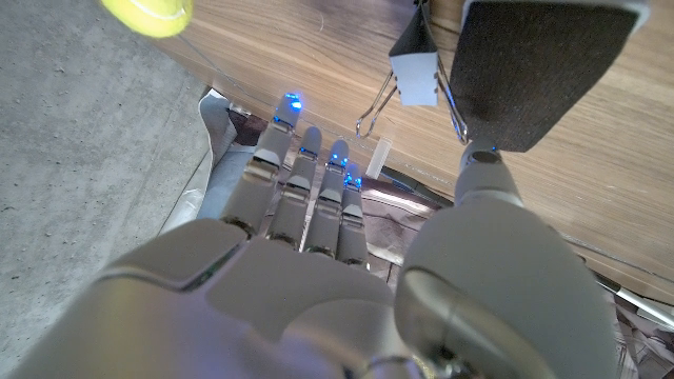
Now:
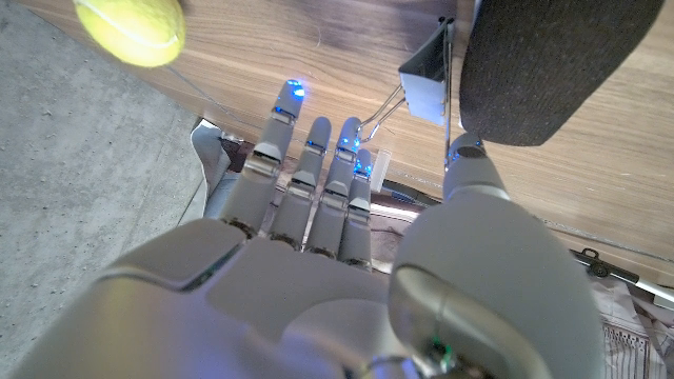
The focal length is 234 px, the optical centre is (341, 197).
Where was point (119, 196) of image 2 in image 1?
[128, 158]
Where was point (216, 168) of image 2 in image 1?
[222, 139]
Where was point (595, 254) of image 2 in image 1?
[583, 260]
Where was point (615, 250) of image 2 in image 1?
[604, 258]
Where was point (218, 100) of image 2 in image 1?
[226, 72]
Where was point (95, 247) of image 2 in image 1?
[104, 205]
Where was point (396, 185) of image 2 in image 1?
[396, 174]
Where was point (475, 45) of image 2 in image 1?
[461, 52]
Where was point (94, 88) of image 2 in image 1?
[105, 49]
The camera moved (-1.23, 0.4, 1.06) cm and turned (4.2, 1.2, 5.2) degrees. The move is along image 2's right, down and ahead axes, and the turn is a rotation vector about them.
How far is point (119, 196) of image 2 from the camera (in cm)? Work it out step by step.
Match in image 1: (128, 158)
Lens distortion: small
Without the rotation = (128, 158) rotated by (-4.2, -1.2, -5.2) degrees = (118, 195)
Parallax in x = 118 − 119 = -1 px, too small to triangulate
Depth ≈ 59.3 cm
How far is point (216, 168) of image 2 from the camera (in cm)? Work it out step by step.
Match in image 1: (222, 139)
Lens distortion: small
Without the rotation = (222, 139) rotated by (-4.2, -1.2, -5.2) degrees = (213, 167)
Parallax in x = 213 − 216 = -3 px, too small to triangulate
Depth ≈ 80.0 cm
